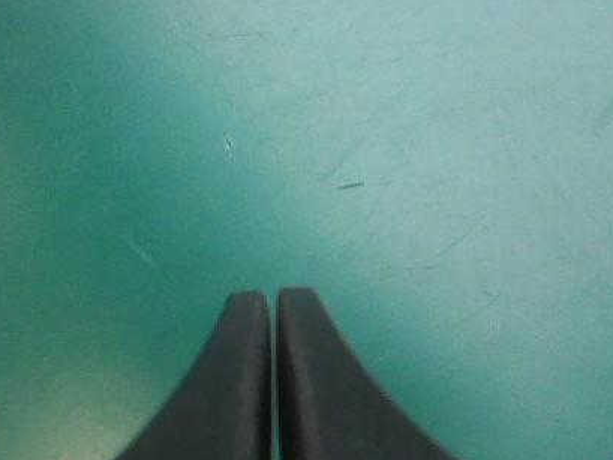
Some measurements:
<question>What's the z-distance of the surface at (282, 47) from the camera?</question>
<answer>It's about 29.5 centimetres away.</answer>
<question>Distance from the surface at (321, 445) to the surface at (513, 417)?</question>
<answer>It's about 21.3 centimetres.</answer>
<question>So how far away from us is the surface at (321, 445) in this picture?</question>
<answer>The depth is 7.7 centimetres.</answer>
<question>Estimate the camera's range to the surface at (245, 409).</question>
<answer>Depth: 8.4 centimetres.</answer>
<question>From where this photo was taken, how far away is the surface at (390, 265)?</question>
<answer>Its depth is about 28.2 centimetres.</answer>
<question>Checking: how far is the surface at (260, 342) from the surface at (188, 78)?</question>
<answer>Roughly 21.6 centimetres in a straight line.</answer>
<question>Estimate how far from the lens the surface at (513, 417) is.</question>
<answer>The surface at (513, 417) sits about 27.4 centimetres away.</answer>
